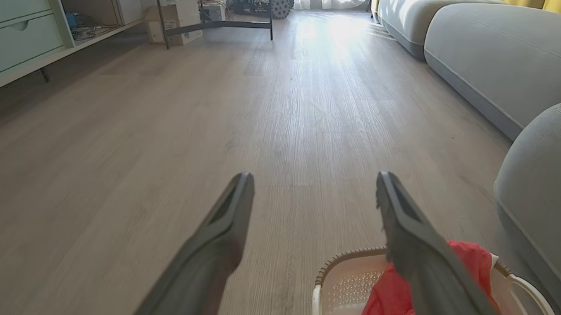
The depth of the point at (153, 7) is 219cm.
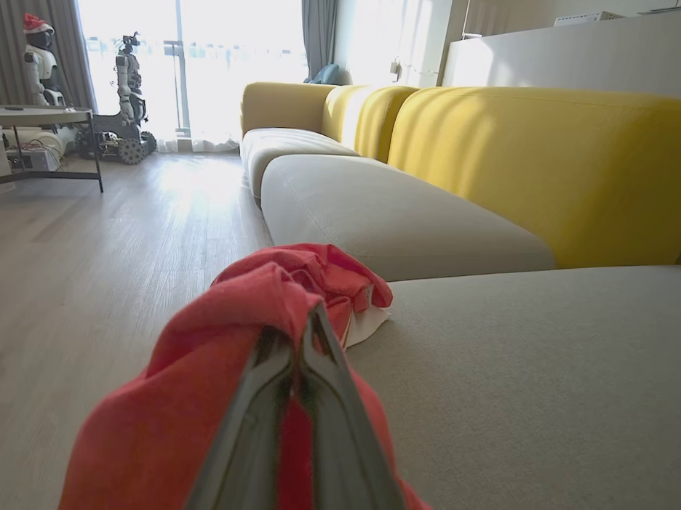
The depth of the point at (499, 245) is 83cm.
